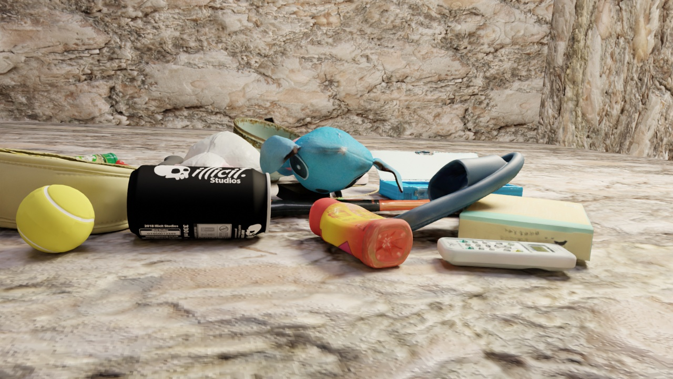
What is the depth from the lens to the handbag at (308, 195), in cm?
79.3
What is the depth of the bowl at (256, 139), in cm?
94.7
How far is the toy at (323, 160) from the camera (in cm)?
74.9
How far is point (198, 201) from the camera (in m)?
0.498
